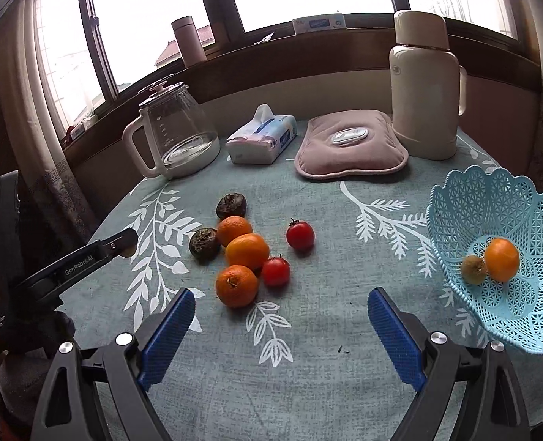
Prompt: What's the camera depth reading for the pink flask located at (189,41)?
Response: ~46.5 centimeters

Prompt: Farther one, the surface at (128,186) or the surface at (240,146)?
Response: the surface at (128,186)

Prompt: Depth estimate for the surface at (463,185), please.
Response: ~18.8 centimeters

